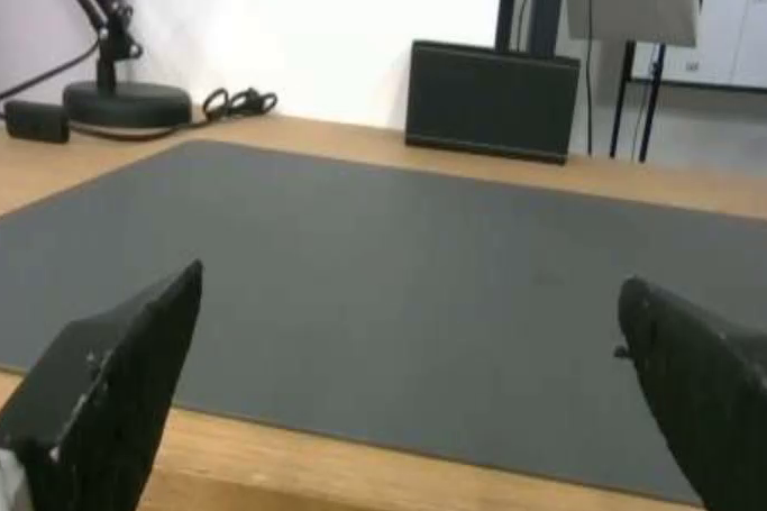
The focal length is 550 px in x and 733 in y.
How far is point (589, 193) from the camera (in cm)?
54.1
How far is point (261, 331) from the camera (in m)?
0.248
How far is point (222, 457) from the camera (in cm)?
18.5
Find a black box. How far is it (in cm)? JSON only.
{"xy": [477, 99], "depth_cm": 66.4}
